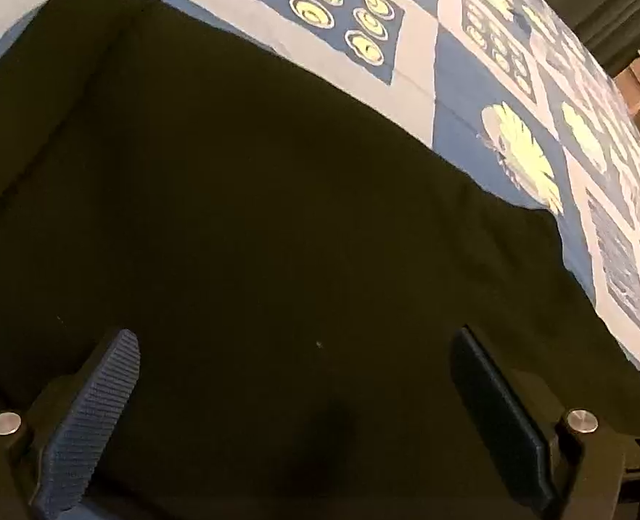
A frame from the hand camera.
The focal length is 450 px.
The surface at <603, 300> sits 0.38 meters from the camera.
Straight-line distance, the surface at <379, 35> to the surface at <627, 77>: 3.23 meters.
How much farther the surface at <379, 35> is than the surface at <263, 192> from the camera: 0.17 meters.
